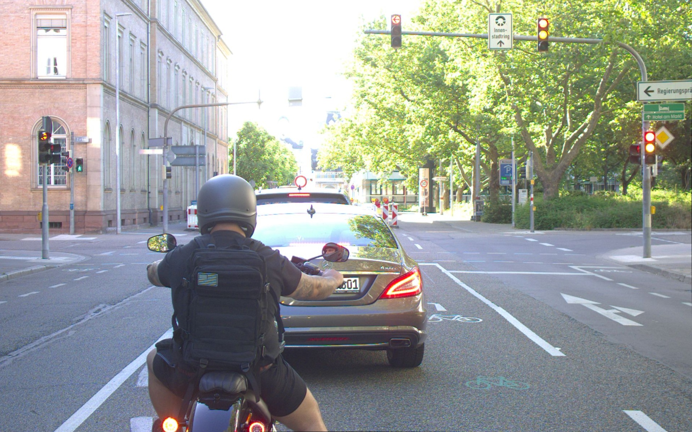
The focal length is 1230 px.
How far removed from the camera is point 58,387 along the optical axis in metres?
9.92

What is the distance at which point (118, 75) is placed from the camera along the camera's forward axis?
166ft

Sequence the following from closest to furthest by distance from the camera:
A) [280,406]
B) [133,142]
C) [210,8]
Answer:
[280,406] < [133,142] < [210,8]

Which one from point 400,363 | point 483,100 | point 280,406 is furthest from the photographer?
point 483,100

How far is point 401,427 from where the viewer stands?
26.7ft

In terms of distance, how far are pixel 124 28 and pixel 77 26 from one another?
327 centimetres

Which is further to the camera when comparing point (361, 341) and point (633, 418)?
point (361, 341)

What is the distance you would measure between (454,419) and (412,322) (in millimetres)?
1440

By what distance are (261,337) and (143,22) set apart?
172ft

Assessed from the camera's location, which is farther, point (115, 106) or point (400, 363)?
point (115, 106)

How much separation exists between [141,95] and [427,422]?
4788 centimetres

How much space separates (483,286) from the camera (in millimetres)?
20972

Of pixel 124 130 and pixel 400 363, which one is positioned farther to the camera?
pixel 124 130

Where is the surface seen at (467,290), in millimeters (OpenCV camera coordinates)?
(1983, 1265, 19835)

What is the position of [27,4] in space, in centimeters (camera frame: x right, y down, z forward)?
(-1236, -804, 4831)

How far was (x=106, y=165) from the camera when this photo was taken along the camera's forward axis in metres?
48.3

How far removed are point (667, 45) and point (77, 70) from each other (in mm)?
23962

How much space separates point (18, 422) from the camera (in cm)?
849

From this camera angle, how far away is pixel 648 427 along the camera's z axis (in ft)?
26.8

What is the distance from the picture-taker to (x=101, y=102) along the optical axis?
4825 cm

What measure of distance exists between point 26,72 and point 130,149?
5006 mm

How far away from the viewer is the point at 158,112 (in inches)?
2378

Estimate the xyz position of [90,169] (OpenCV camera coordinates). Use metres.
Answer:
(-9.85, -1.66, 48.07)
